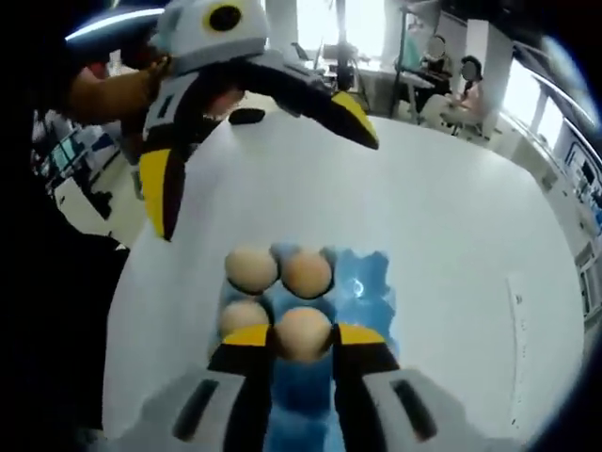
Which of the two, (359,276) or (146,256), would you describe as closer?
(359,276)

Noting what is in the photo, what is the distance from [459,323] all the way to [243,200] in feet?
1.019

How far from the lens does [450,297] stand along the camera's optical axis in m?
0.166

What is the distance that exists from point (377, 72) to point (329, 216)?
1875 mm

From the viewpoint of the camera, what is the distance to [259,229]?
23.0 cm

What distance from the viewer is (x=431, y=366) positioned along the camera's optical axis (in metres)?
0.126

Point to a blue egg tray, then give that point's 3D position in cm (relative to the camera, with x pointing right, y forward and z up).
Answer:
(372, 282), at (6.1, 16.5, -4.5)

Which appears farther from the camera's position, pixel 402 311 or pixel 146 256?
pixel 146 256

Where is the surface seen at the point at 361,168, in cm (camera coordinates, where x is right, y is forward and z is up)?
(9.3, 29.6, 10.3)

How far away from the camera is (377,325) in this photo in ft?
0.460

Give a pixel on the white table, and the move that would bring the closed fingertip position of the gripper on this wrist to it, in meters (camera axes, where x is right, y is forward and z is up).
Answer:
[451, 207], offset (0.221, 0.117, 0.094)

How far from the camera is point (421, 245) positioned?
0.208 m

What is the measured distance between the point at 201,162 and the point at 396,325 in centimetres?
40.6

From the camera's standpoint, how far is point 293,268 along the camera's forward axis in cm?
15.3

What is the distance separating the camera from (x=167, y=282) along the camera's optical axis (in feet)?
0.617

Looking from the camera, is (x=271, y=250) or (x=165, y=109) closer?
(x=165, y=109)

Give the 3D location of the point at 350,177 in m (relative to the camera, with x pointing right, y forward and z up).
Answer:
(0.070, 0.282, 0.082)

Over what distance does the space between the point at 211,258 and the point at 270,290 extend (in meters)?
0.098

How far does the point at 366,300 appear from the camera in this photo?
154 millimetres
